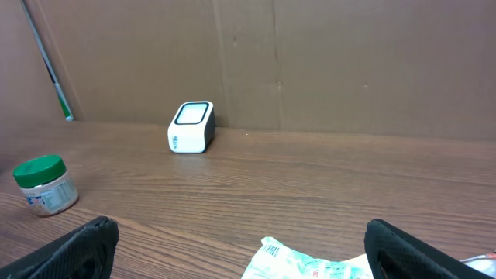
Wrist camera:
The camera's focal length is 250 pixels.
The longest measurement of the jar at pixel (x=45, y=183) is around 10.0 centimetres.
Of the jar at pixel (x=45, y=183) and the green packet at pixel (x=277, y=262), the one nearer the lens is the green packet.
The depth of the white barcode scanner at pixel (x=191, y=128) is 56.2 centimetres.
